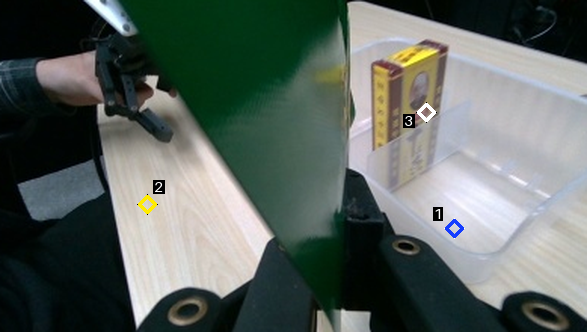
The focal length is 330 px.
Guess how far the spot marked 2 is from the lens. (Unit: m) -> 0.353 m
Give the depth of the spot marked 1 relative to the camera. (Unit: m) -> 0.274 m
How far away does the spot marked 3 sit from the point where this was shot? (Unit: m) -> 0.276 m
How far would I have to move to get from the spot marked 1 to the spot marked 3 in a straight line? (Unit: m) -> 0.101 m
